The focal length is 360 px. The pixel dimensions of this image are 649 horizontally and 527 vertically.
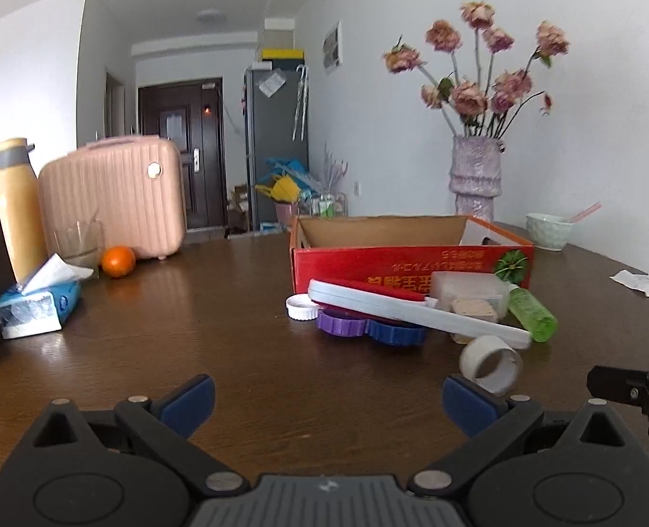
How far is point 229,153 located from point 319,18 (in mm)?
2556

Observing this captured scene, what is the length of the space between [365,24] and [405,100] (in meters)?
0.71

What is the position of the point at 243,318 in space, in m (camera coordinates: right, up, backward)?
(-0.094, -0.063, -0.406)

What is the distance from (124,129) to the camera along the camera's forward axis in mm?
3593

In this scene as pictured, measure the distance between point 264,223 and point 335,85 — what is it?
147.1cm

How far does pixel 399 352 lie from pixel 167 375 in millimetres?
217

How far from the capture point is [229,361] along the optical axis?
1.045 ft

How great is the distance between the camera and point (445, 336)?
13.88 inches

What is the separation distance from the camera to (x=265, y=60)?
3.10m

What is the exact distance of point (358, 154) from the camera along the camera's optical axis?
2.17m

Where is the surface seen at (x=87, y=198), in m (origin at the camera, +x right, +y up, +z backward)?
(-0.451, 0.132, -0.567)

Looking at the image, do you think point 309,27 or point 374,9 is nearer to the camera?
point 374,9

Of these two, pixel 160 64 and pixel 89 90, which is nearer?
pixel 89 90

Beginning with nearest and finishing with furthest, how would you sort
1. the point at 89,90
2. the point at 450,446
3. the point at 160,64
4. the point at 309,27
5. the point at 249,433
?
the point at 450,446 → the point at 249,433 → the point at 89,90 → the point at 309,27 → the point at 160,64

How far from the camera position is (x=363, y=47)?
185.1 centimetres

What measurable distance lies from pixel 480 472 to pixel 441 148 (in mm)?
1442

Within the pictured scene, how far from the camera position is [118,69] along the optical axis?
10.409ft

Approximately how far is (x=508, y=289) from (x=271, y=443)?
307 millimetres

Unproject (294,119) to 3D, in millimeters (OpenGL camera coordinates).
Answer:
(-281, 1358, -3158)

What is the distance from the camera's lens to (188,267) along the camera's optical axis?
610 millimetres

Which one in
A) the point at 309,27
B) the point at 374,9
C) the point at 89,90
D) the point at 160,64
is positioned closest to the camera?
the point at 374,9

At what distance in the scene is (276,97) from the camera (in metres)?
3.04

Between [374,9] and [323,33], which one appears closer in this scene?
[374,9]
